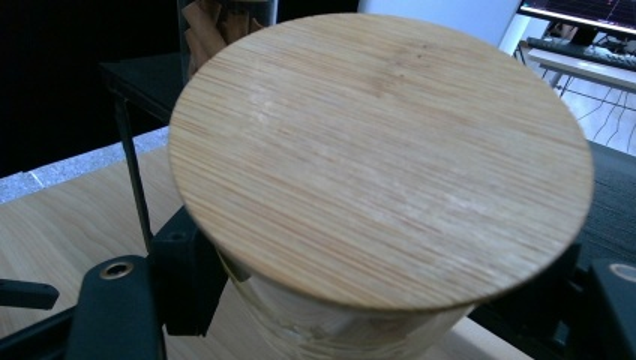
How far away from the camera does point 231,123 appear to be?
0.047 meters

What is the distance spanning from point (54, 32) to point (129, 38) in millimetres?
214

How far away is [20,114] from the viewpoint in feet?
3.184

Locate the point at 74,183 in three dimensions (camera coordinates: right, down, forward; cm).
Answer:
(-33.6, 0.4, 44.9)

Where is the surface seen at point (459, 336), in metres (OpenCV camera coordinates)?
(0.157, 0.171, 0.353)

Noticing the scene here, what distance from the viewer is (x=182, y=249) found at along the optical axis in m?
0.067

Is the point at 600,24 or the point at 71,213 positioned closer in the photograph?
the point at 71,213

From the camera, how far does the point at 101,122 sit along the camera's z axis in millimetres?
1166

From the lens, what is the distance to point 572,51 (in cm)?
130.0

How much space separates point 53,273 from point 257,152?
1.349 feet

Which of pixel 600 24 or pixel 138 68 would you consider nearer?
pixel 138 68

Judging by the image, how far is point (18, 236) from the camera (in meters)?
0.368

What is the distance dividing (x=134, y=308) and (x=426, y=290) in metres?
0.048

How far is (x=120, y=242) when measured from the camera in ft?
1.257

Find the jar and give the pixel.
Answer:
[375, 186]

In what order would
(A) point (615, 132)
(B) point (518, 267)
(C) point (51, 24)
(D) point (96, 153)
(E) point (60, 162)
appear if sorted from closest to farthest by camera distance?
(B) point (518, 267), (C) point (51, 24), (E) point (60, 162), (D) point (96, 153), (A) point (615, 132)

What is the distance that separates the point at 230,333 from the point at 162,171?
28.6 centimetres

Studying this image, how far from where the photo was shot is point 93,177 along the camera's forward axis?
1.522ft
